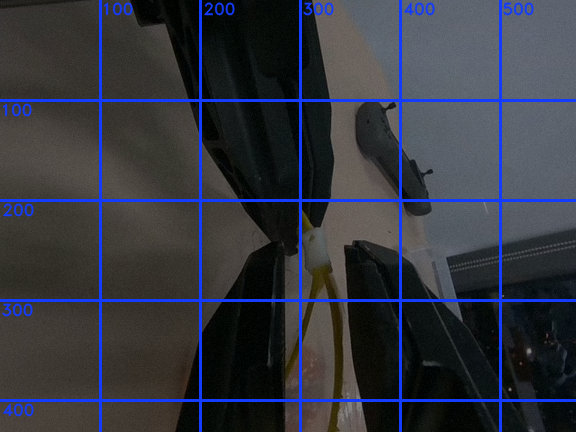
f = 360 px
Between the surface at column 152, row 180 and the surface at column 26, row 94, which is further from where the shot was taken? the surface at column 152, row 180
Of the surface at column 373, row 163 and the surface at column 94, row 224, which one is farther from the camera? the surface at column 373, row 163
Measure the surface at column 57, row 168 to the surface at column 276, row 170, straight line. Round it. 9 centimeters
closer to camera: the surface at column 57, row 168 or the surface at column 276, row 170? the surface at column 276, row 170
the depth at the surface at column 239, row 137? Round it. 8 centimeters
